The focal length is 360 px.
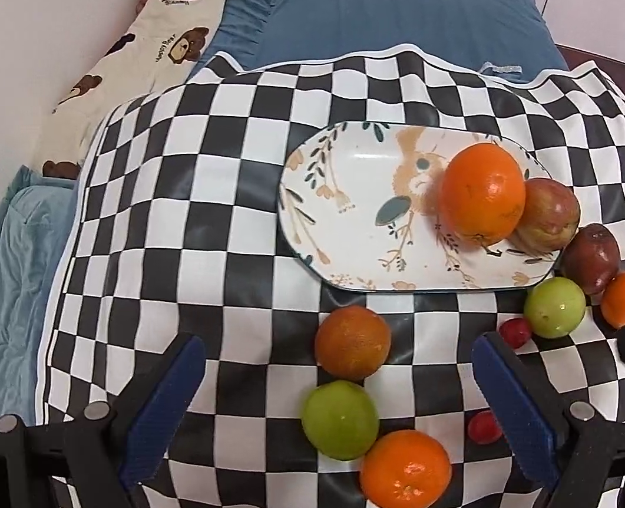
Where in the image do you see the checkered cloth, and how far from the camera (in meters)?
(194,198), 0.299 meters

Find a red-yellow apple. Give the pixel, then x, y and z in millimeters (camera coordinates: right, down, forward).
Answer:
(550, 216), at (200, -29, 257)

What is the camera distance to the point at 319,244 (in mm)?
302

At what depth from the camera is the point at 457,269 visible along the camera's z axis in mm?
297

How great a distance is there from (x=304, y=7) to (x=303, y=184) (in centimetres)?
99.6

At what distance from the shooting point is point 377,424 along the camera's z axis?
0.23m

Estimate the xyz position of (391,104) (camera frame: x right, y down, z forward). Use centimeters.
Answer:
(8.0, -15.4, 34.4)

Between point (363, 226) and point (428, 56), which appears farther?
point (428, 56)

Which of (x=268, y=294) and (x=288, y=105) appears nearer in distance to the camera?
(x=268, y=294)

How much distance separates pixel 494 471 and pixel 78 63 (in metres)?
1.33

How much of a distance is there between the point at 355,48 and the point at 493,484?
1015mm

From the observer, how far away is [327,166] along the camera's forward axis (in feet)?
1.07

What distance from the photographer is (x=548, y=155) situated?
0.31 metres

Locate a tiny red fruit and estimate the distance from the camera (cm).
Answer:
(516, 332), 26.2 cm

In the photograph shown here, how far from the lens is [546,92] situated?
358 mm

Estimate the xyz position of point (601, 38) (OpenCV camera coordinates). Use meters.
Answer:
(1.577, -1.168, 1.240)

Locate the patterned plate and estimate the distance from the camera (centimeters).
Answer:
(335, 198), 32.0 centimeters

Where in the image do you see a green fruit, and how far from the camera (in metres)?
(554, 307), 0.248 metres

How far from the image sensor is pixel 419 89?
1.143ft

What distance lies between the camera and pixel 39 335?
1.102ft

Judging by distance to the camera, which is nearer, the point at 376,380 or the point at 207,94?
the point at 376,380

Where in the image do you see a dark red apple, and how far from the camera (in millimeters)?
(592, 259), 253 millimeters

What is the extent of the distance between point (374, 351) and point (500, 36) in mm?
1082
